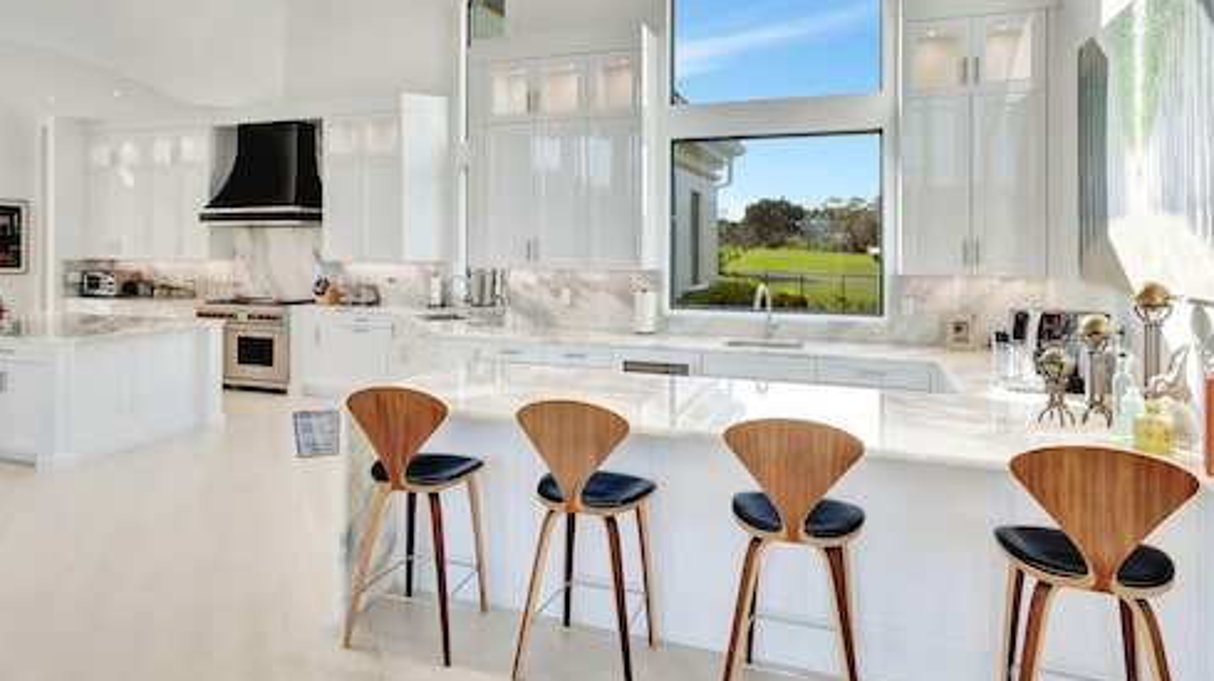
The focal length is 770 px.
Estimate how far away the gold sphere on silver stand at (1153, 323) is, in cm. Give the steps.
Opposite edges: (1150, 281), (1150, 384)
Actual span: about 33.2 cm
Span in the image = 384 - 281 = 103 px
Distance = focal length * actual span / span in the image = 770 * 33.2 / 103 = 248.2 cm
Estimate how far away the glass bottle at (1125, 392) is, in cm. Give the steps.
Opposite edges: (1128, 351), (1127, 442)
Actual span: about 29.2 cm
Span in the image = sqrt((1128 - 1127)^2 + (442 - 351)^2) = 91 px
Distance = focal length * actual span / span in the image = 770 * 29.2 / 91 = 247.1 cm
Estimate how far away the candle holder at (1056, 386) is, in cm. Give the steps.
Opposite edges: (1058, 347), (1058, 423)
Actual span: about 26.6 cm
Span in the image = 423 - 347 = 76 px
Distance = focal length * actual span / span in the image = 770 * 26.6 / 76 = 269.5 cm
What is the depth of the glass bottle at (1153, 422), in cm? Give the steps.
Opposite edges: (1153, 396), (1153, 455)
Actual span: about 17.3 cm
Span in the image = 455 - 396 = 59 px
Distance = focal length * actual span / span in the image = 770 * 17.3 / 59 = 225.8 cm
